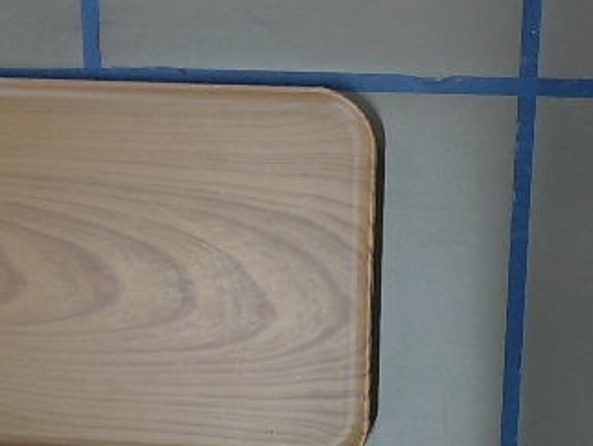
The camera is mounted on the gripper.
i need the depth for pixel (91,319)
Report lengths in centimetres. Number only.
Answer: 51.7
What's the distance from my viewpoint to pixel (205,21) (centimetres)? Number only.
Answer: 47.7
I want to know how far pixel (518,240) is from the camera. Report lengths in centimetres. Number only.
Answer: 46.4
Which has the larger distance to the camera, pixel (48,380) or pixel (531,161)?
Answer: pixel (48,380)
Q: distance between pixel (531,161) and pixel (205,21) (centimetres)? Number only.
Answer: 19.4
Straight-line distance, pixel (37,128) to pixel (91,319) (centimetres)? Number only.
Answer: 11.4
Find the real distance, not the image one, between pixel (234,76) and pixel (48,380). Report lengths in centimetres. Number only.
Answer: 21.3
